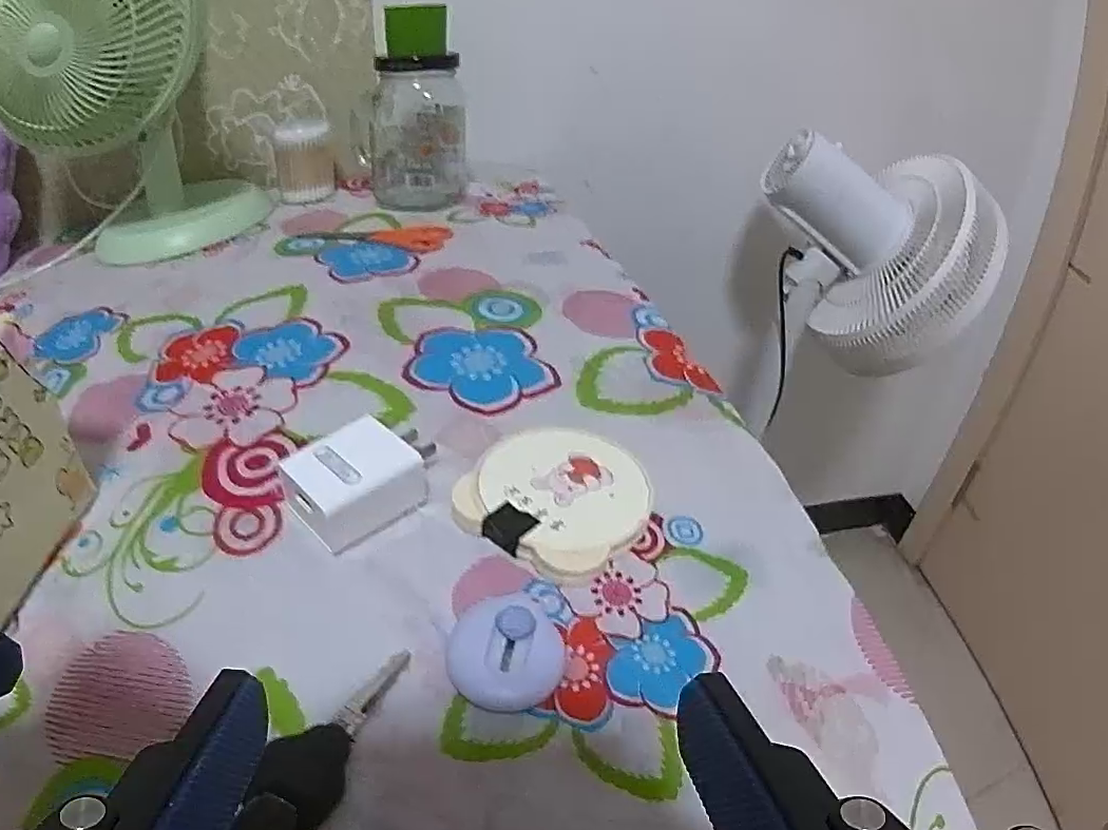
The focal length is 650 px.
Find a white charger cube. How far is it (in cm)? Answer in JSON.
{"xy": [356, 496], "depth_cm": 23.3}
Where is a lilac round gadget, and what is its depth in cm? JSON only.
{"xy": [505, 656], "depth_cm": 20.1}
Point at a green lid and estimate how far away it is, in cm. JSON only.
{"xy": [417, 31], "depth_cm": 41.3}
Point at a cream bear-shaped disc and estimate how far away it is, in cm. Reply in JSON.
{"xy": [561, 501], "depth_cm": 25.2}
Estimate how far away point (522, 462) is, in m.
0.27
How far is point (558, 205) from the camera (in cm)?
53.3
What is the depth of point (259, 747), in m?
0.11
